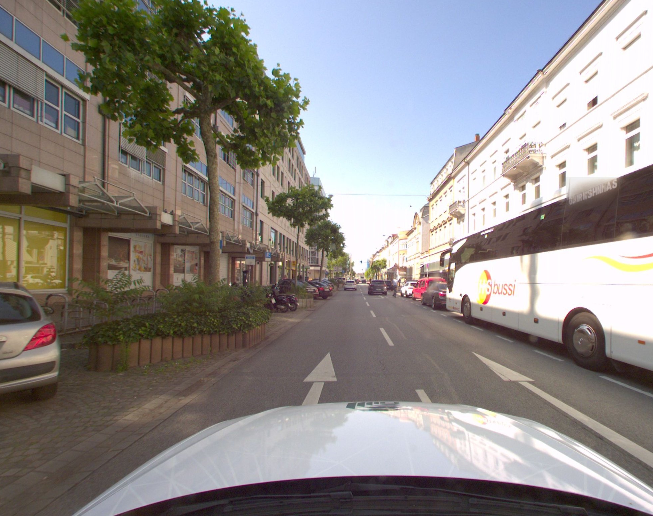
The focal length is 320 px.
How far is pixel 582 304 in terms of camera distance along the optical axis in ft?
17.4

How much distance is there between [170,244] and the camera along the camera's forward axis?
70.8ft

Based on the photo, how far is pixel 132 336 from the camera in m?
6.05

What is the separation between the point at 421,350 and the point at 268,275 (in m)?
38.1

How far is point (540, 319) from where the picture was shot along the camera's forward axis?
6587 mm

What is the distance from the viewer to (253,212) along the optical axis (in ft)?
119

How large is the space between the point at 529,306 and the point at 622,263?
8.95ft

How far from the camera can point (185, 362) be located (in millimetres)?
6330

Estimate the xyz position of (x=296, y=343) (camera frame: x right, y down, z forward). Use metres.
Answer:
(-0.70, 2.10, 8.10)

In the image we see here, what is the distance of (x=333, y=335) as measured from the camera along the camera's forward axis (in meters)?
9.12

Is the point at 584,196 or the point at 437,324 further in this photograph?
the point at 437,324

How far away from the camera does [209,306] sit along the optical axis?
710cm

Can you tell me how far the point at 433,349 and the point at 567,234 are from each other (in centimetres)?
360

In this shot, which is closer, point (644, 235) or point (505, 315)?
point (644, 235)

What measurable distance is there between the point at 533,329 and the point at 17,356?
8.67 metres

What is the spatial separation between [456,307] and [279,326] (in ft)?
22.5

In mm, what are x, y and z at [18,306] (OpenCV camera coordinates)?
(-3540, 584, 4279)

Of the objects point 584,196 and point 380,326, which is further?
point 380,326

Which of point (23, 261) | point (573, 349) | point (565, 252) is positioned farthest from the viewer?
point (23, 261)

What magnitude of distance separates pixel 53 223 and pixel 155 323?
10842 millimetres

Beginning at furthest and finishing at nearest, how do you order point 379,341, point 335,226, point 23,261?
1. point 335,226
2. point 23,261
3. point 379,341

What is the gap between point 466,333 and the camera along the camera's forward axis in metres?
8.92

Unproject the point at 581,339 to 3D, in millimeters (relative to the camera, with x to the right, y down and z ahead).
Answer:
(4621, 1440, 5232)
